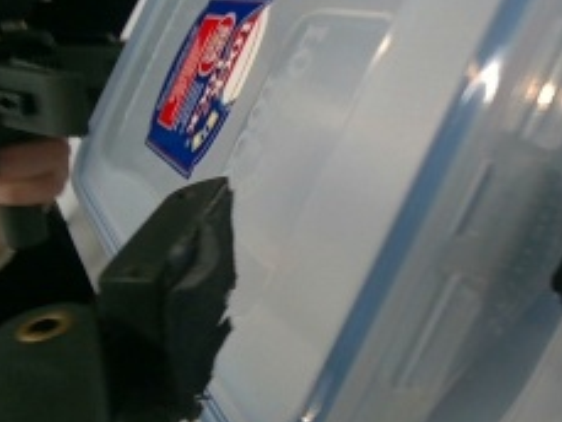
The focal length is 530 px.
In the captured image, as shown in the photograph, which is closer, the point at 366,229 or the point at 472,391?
the point at 366,229

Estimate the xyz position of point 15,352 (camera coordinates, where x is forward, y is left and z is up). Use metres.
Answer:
(0.068, 0.031, -0.017)

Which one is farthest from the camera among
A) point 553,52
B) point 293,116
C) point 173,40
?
point 173,40

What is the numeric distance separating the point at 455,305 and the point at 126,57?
18.0 centimetres

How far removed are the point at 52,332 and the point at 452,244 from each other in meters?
0.058

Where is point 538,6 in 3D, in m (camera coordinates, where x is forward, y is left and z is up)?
(0.077, -0.040, 0.032)

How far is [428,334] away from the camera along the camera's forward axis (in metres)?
0.087

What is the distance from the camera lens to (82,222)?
0.420 meters

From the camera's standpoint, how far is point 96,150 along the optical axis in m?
0.215

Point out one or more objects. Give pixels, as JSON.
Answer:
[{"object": "container", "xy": [381, 138]}]

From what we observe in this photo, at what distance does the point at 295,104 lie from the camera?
117mm

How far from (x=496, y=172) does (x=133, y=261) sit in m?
0.056

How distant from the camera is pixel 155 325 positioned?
0.072 meters

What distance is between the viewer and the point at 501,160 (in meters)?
0.081

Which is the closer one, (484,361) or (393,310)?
(393,310)

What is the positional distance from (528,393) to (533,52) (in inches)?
3.50

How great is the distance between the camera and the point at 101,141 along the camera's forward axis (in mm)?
216

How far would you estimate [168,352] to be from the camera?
7.3 cm
